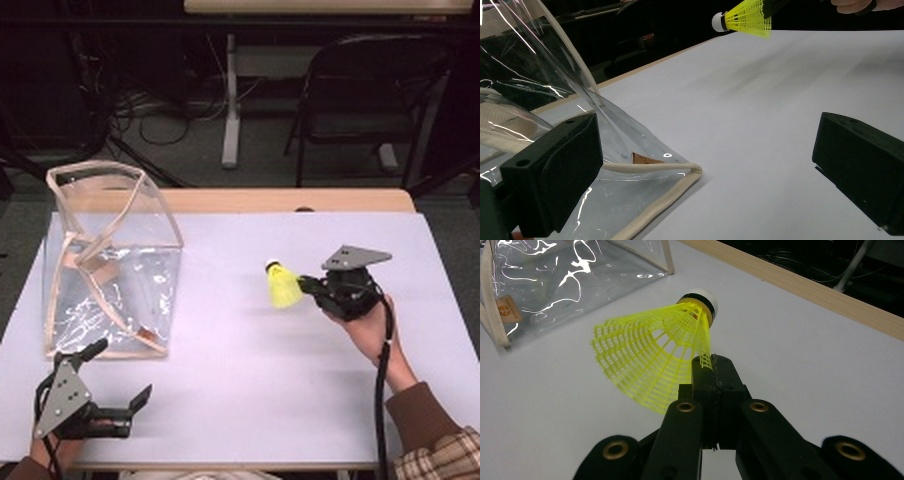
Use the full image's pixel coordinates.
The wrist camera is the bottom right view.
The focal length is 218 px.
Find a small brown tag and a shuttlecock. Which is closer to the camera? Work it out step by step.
Small brown tag: at (508, 309), depth ~ 24.8 cm
Shuttlecock: at (652, 355), depth ~ 15.0 cm
Comparison: 15.0 < 24.8
Closer to the camera: shuttlecock
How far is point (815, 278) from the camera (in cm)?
150.4
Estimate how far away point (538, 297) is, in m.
0.286
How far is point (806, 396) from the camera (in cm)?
21.0
